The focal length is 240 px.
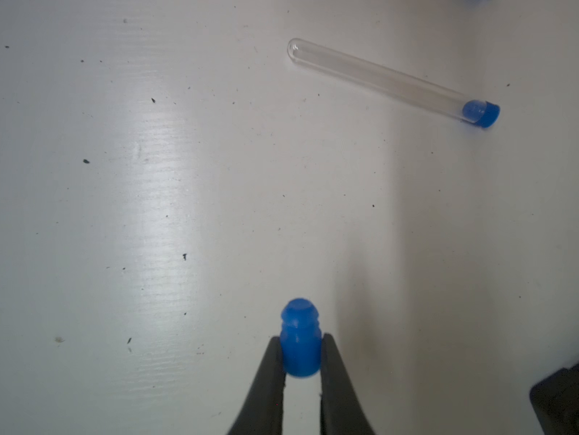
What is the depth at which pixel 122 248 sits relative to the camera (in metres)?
0.170

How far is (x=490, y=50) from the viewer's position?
0.637 feet

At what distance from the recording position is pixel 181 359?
0.561 feet

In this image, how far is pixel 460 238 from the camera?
18.9 cm

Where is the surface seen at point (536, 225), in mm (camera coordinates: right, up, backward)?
(203, -6, -195)

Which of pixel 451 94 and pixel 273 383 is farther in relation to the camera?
pixel 451 94

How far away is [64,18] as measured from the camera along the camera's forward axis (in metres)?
0.171

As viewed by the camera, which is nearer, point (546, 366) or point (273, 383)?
point (273, 383)

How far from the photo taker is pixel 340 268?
18.0 centimetres

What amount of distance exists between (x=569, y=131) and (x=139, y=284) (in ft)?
1.182

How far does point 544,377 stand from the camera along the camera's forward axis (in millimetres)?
187

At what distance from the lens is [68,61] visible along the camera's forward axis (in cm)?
17.0

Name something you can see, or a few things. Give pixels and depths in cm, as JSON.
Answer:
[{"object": "bright blue stopper", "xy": [299, 338], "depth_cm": 8.7}]

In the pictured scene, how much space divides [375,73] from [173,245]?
192 mm

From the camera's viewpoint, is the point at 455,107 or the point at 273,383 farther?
the point at 455,107

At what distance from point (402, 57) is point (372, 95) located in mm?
39

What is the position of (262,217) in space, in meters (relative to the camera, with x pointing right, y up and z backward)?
(-0.019, 0.000, -0.177)

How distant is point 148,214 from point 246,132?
0.087 m
